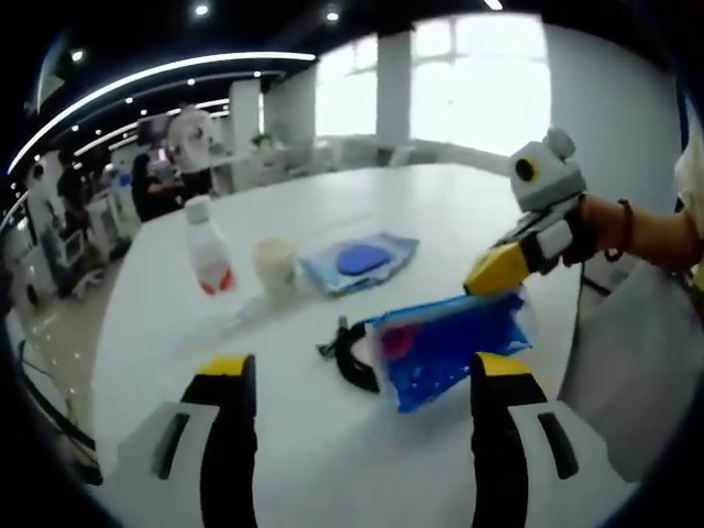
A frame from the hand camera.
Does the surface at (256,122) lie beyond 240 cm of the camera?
yes

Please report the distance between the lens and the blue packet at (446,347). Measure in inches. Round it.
5 in

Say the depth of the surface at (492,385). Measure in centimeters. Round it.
7 cm

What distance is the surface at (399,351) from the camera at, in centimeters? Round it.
12 cm

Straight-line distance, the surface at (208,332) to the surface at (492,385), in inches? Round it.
13 in

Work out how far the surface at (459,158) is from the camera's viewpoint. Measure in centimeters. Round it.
231 cm

